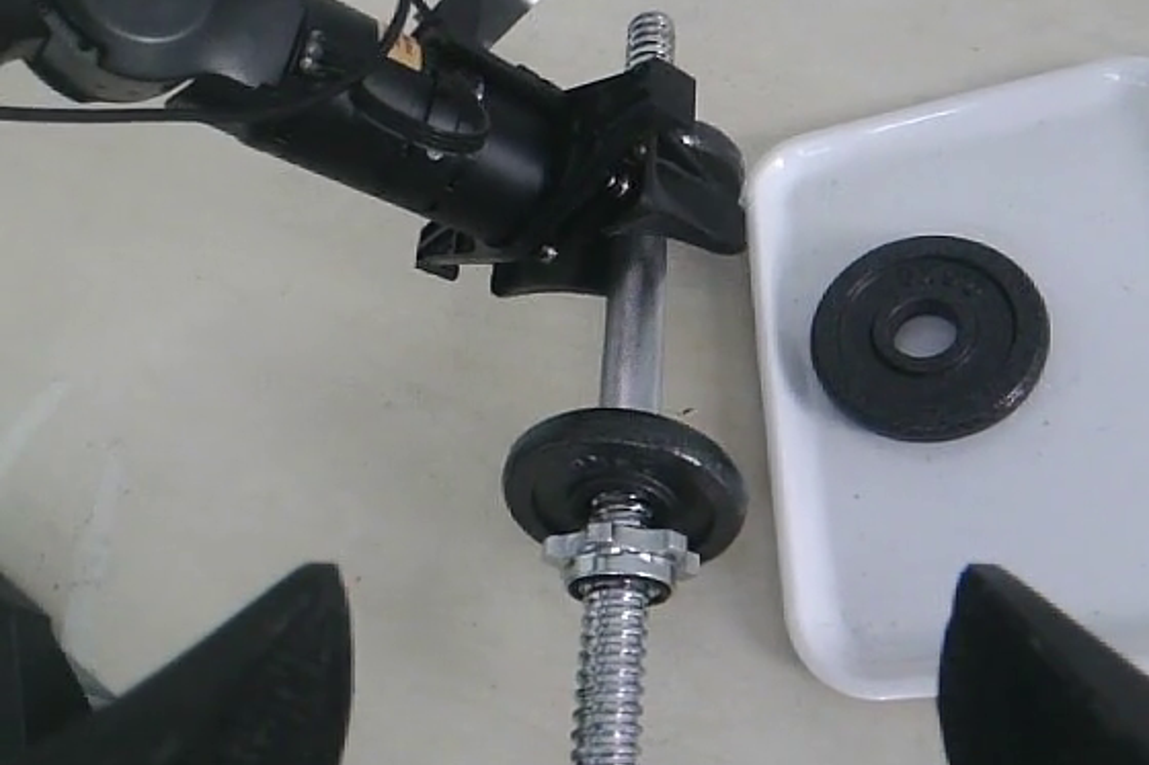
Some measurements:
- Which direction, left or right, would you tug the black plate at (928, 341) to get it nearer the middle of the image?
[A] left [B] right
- A
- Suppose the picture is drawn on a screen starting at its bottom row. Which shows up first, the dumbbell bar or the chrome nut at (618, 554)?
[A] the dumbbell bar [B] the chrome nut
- B
